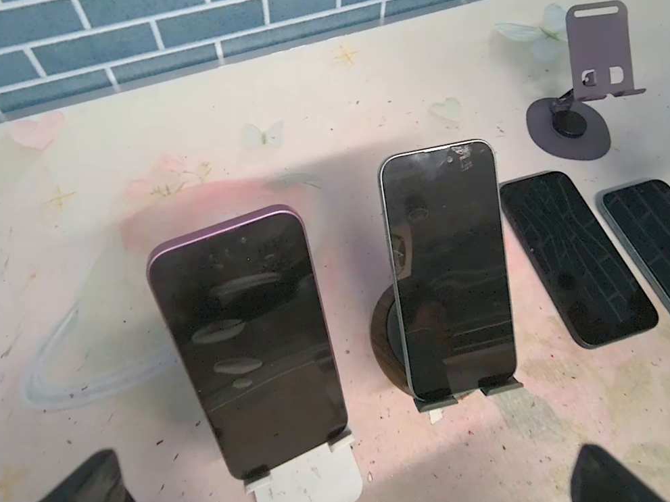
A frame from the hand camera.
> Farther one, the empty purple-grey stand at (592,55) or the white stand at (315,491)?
the empty purple-grey stand
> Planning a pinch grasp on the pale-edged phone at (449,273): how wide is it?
7.0 centimeters
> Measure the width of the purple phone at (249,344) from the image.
6.9 centimeters
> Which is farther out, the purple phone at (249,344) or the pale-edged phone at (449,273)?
the pale-edged phone
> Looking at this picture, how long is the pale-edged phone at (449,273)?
14.5 centimeters
